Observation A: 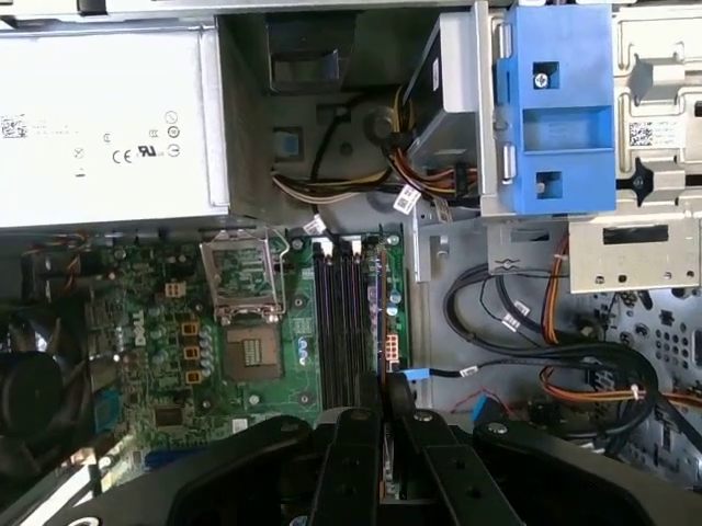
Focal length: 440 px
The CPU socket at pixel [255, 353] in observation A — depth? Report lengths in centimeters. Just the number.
32.8
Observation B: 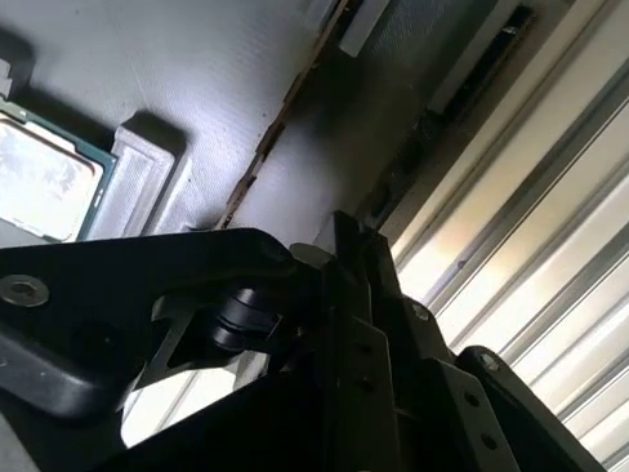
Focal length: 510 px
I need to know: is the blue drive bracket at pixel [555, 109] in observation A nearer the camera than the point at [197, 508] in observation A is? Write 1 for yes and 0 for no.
0
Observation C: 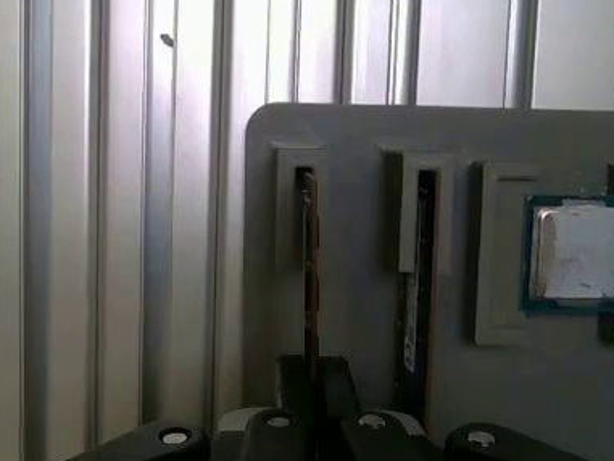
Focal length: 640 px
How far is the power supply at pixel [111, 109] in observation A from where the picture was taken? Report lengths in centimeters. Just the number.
17.7
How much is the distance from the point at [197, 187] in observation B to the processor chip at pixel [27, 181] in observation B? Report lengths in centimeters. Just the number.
4.8
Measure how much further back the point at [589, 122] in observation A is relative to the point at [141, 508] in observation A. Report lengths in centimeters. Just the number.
10.0
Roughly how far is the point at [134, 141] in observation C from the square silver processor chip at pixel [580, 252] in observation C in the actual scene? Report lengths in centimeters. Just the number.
14.5
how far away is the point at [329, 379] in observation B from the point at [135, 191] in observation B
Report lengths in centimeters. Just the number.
10.0
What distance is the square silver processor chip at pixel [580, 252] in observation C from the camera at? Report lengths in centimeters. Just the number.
20.3
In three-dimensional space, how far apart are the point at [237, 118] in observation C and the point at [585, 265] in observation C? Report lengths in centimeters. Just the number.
11.9
